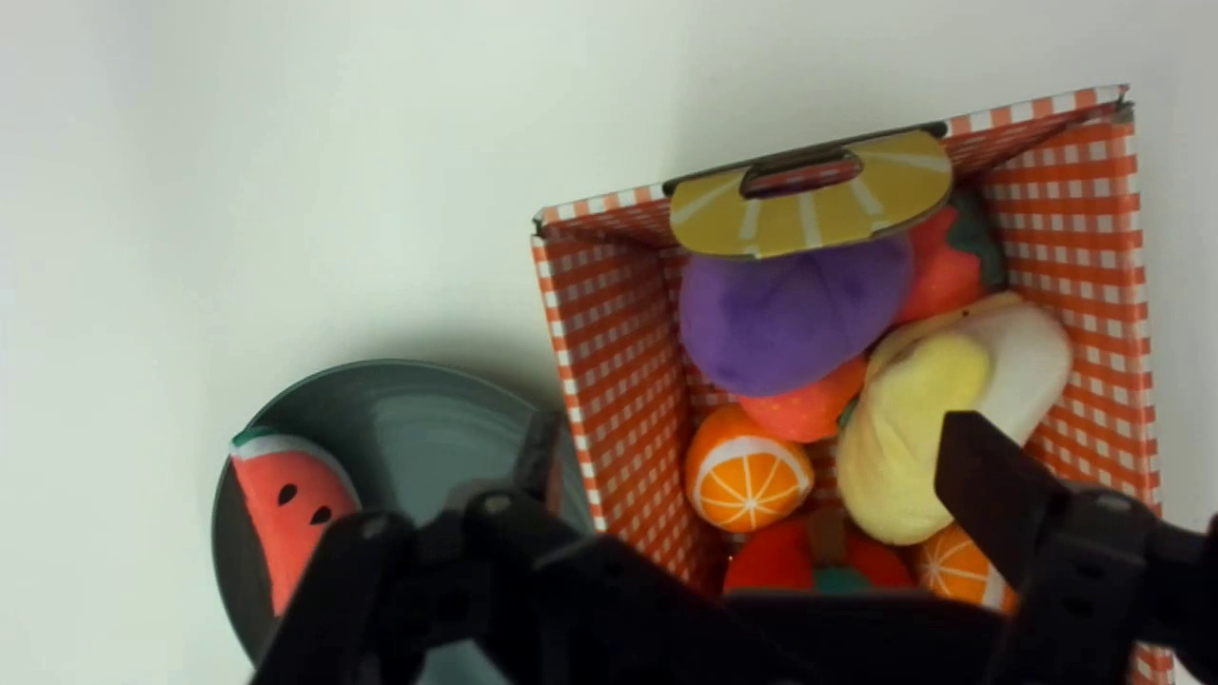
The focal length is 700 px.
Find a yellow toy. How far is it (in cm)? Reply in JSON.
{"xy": [895, 443], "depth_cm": 24.4}
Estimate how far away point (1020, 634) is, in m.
0.078
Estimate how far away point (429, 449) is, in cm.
38.1
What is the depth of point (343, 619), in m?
0.089
